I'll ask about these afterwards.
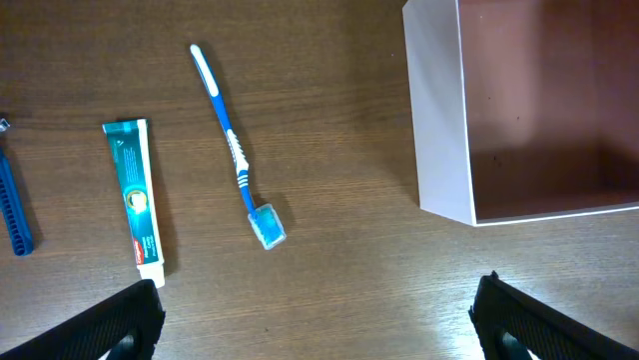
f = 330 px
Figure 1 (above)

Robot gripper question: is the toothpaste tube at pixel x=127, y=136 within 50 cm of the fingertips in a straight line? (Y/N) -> Y
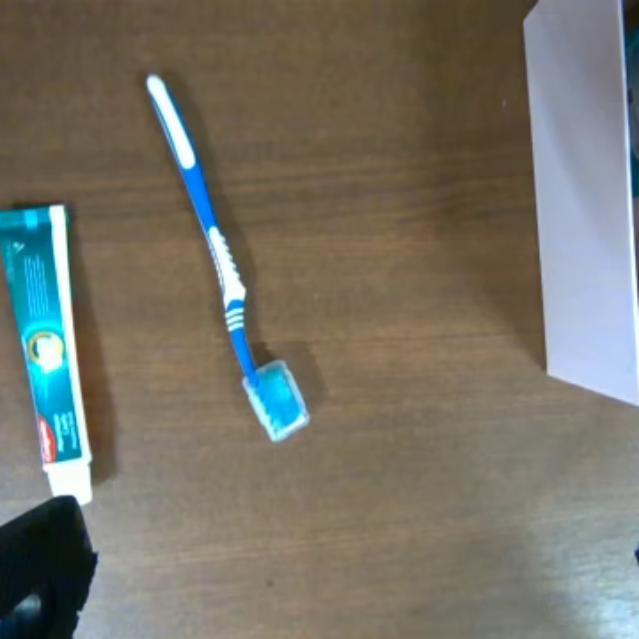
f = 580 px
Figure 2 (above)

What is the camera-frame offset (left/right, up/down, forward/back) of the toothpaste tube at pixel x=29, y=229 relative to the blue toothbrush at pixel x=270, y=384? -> 11.4 cm left, then 7.6 cm up, then 1.5 cm back
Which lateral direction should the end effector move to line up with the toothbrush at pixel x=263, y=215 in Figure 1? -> left
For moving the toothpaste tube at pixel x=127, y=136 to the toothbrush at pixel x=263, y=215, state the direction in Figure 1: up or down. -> down
